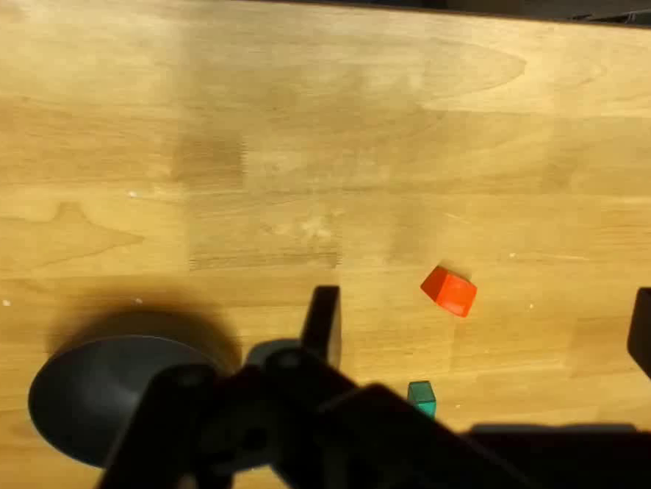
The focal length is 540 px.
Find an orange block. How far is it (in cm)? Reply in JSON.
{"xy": [450, 289], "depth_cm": 52.5}
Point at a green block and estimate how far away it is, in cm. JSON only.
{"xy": [423, 390], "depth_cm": 61.9}
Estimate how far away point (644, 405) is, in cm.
73.3
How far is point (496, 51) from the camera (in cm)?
42.5
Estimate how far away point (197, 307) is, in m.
0.502
